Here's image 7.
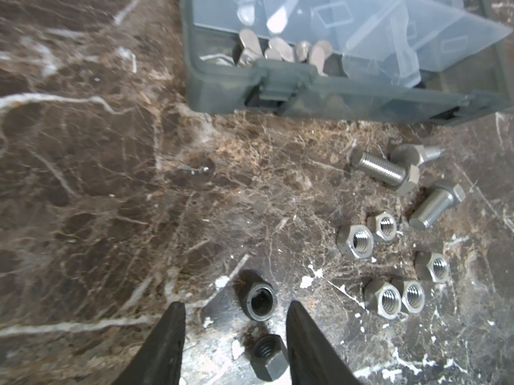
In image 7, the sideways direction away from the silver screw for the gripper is left.
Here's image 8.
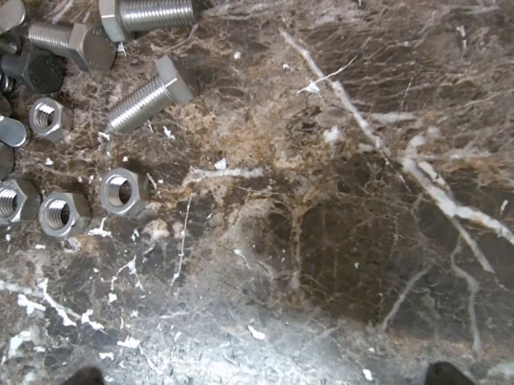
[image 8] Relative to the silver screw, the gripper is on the right.
